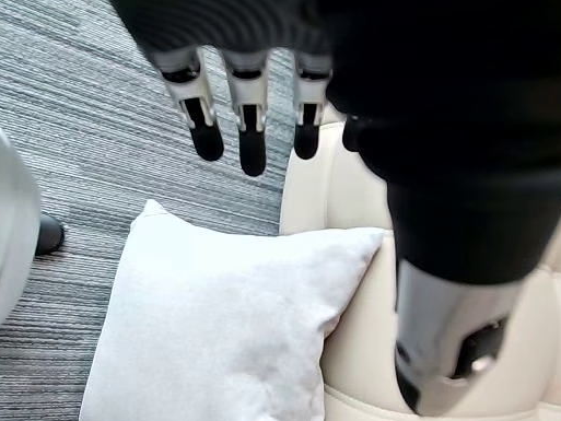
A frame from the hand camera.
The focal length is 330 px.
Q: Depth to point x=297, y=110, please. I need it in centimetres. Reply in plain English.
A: Along the camera's viewing axis, point x=297, y=110 is 16.6 cm out.
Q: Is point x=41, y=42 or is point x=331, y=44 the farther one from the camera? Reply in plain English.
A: Of point x=41, y=42 and point x=331, y=44, the more remote from the camera is point x=41, y=42.
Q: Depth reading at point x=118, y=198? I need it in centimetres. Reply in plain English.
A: The picture puts point x=118, y=198 at a depth of 58.5 cm.
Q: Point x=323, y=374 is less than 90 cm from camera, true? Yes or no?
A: yes
